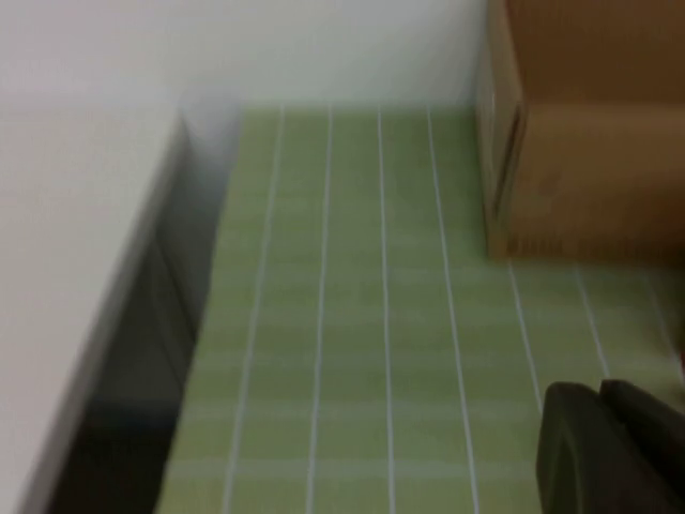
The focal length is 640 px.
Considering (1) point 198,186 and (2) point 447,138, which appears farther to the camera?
(1) point 198,186

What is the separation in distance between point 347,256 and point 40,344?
0.239 meters

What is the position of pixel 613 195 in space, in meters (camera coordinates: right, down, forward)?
(0.181, -0.043, 0.433)

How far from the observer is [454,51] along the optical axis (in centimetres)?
61.2

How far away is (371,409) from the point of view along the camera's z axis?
42.3 cm

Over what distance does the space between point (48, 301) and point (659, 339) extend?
17.89 inches

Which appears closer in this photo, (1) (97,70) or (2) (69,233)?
(2) (69,233)

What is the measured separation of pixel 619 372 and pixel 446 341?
0.382 ft

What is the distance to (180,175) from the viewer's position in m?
0.757

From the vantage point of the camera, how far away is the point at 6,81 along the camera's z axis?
67.5 centimetres

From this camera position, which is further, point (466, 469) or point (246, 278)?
point (246, 278)

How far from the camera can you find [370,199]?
22.63 inches

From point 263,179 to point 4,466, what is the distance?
1.036 feet

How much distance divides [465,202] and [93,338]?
32.5 centimetres

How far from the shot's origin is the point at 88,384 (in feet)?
1.548

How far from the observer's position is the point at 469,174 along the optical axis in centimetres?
59.7

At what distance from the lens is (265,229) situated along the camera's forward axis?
0.551 metres

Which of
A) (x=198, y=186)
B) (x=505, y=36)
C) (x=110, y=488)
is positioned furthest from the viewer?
(x=110, y=488)

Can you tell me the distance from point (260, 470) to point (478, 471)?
13.3cm

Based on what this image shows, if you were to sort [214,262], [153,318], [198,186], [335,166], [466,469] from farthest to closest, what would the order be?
[153,318] → [198,186] → [335,166] → [214,262] → [466,469]

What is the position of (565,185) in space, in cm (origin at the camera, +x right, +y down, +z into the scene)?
(14.8, -4.9, 43.0)

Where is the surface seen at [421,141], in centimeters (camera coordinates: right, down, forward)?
(7.6, -11.7, 63.5)

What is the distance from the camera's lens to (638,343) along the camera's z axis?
0.454 metres
